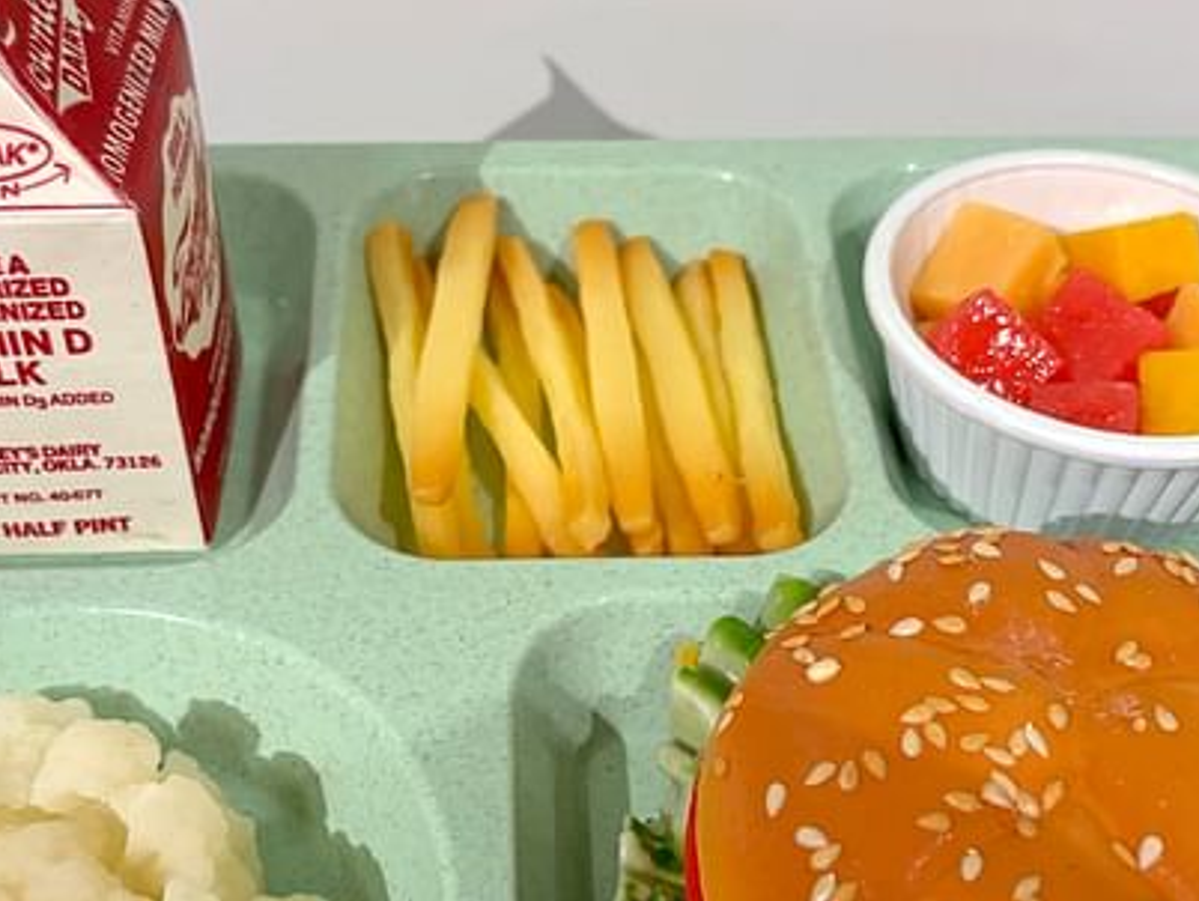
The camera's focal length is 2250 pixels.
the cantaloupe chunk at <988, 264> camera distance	430 mm
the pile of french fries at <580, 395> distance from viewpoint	441 mm
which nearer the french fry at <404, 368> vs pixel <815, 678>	pixel <815, 678>
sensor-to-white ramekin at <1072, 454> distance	400 mm
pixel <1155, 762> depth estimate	330 mm
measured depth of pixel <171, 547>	403 mm
